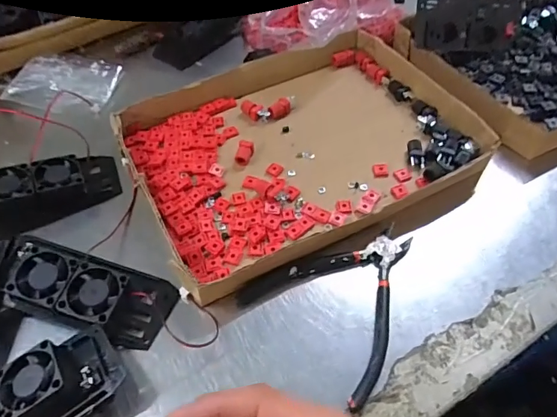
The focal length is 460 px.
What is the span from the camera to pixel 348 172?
442 millimetres

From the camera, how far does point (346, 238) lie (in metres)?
0.37

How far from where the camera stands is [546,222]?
0.40 metres

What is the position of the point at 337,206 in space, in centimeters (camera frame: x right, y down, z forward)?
(5.3, -0.1, 41.3)

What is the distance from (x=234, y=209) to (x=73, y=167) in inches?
6.19

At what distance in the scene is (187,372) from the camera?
33.1 centimetres

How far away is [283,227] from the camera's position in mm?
399

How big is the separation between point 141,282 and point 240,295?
0.08 m

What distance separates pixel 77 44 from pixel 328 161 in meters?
0.35

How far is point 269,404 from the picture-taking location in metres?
0.22

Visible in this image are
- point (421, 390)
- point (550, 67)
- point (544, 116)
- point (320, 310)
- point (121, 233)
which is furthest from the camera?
point (550, 67)

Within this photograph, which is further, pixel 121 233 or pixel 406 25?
pixel 406 25

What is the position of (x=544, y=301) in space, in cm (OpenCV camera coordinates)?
(20.8, 7.3, 36.1)

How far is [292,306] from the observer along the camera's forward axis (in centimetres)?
36.5

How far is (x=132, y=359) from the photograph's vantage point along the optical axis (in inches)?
13.28

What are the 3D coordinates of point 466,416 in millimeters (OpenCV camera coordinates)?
(330, 366, 808)

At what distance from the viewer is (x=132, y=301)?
1.176 feet

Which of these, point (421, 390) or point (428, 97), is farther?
point (428, 97)

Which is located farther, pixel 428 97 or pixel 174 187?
pixel 428 97

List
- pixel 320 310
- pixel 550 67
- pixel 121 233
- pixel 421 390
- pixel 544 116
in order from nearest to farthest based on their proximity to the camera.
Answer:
pixel 421 390 < pixel 320 310 < pixel 121 233 < pixel 544 116 < pixel 550 67

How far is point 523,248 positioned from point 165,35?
477 mm

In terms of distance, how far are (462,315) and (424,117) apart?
21.0cm

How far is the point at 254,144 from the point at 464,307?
24.4 centimetres
